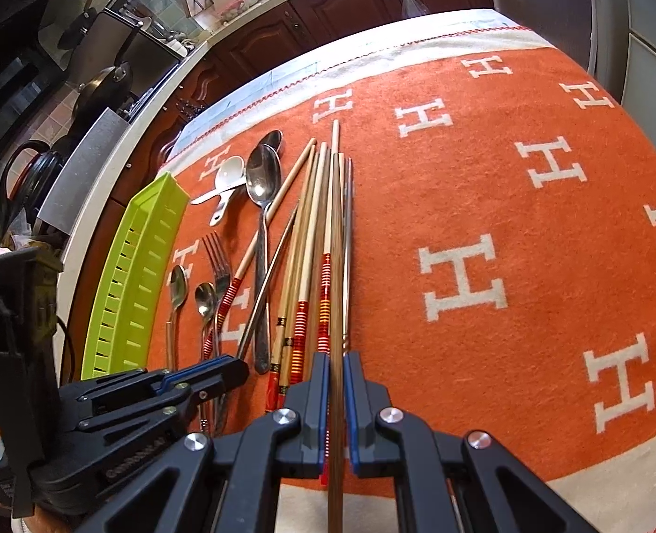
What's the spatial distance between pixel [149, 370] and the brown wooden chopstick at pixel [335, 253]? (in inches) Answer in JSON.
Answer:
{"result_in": 9}
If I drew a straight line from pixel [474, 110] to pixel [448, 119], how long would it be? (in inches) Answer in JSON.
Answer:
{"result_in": 1}
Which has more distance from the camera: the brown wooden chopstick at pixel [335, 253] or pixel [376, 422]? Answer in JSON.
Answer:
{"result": "brown wooden chopstick at pixel [335, 253]"}
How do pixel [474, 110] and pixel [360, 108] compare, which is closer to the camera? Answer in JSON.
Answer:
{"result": "pixel [474, 110]"}
